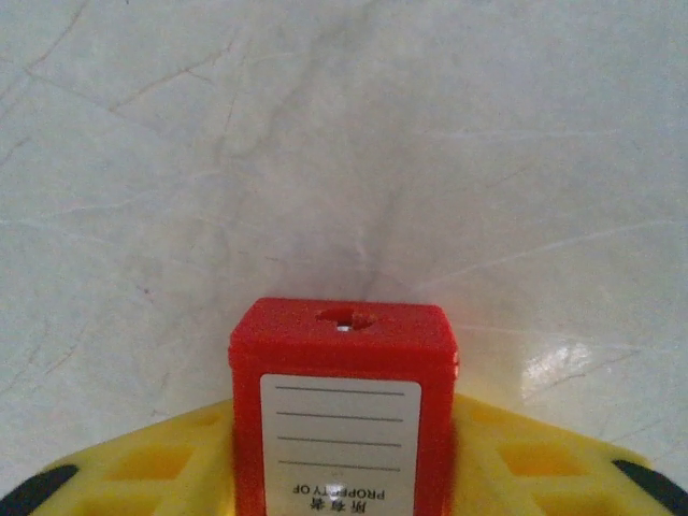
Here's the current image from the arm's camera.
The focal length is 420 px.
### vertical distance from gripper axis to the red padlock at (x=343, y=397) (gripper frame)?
2.2 cm up

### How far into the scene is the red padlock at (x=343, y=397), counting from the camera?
6.9 cm

